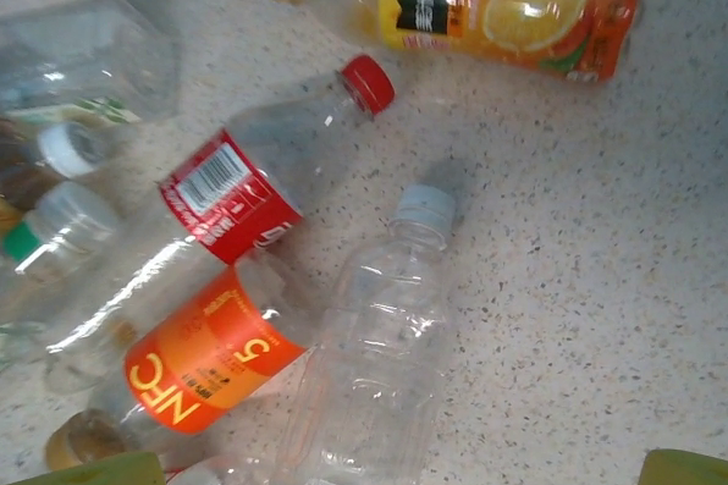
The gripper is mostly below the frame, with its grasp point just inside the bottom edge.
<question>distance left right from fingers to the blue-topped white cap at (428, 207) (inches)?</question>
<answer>0.6 in right.</answer>
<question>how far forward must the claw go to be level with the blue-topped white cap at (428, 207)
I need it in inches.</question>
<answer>6.5 in.</answer>
